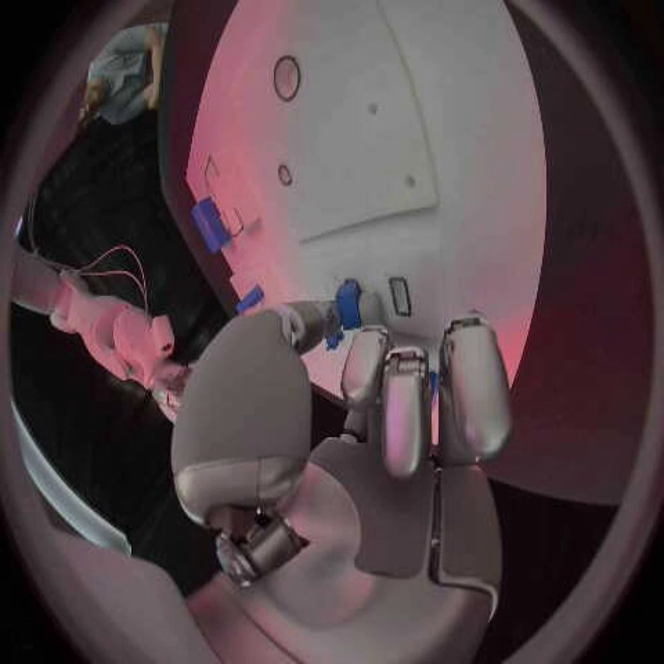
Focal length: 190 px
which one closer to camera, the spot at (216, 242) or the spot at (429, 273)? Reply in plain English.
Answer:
The spot at (429, 273), it seems.
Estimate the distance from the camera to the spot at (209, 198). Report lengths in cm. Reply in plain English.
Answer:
Roughly 18.7cm from the viewpoint.
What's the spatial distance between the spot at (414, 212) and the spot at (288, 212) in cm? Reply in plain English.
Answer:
They're about 9.2cm apart.
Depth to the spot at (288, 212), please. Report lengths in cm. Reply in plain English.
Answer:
Depth: 13.0cm.
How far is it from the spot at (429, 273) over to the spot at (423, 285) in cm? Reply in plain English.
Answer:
~0.8cm
